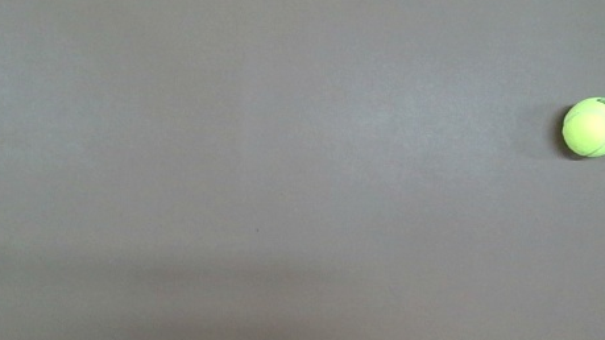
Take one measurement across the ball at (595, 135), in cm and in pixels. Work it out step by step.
Real size ≈ 6.4 cm
Edges: (595, 98), (595, 156)
Size in the image = 156 − 98 = 58 px
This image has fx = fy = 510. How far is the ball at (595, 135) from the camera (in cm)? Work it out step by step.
Distance from the camera = focal length × real size / size in the image = 510 × 6.4 / 58 = 56.3 cm
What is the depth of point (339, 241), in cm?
63.8
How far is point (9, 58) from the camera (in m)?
0.61
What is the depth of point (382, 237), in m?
0.64
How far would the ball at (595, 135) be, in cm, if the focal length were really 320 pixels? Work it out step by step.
Distance from the camera = focal length × real size / size in the image = 320 × 6.4 / 58 = 35.3 cm
